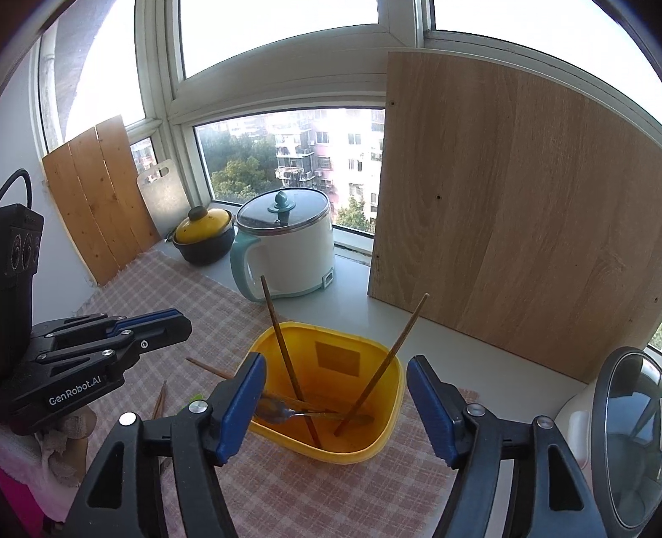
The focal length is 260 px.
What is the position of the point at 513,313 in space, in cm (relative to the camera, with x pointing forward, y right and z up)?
(32.1, 28.0, -6.3)

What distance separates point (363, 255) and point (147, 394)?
20.16 inches

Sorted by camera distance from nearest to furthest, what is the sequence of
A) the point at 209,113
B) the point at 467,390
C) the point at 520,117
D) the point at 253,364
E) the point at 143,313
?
the point at 253,364 → the point at 520,117 → the point at 467,390 → the point at 143,313 → the point at 209,113

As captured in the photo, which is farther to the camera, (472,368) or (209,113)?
(209,113)

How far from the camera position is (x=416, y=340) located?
391mm

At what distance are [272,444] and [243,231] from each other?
1.058 ft

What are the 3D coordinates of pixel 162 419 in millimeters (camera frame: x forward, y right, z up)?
(67, -62, -53)

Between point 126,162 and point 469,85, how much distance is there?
0.825 metres

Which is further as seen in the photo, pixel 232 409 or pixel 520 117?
pixel 520 117

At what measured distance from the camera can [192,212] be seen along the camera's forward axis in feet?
1.806

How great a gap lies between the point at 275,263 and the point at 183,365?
239 millimetres

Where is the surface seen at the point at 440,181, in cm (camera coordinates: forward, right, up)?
(31.2, 14.6, 11.9)

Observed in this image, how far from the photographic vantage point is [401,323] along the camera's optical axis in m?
0.420

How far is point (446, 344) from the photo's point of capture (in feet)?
1.243

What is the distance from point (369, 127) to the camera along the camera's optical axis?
1.413 feet

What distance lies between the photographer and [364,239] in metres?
0.579

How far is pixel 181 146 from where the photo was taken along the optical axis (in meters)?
0.666

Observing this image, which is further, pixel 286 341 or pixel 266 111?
pixel 266 111

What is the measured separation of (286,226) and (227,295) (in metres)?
0.214

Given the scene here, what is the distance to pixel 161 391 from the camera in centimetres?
32.4

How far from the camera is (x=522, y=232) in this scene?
0.889ft

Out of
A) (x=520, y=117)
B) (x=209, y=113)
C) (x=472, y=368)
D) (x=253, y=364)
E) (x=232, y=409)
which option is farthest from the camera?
(x=209, y=113)

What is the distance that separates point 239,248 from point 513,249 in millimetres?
402
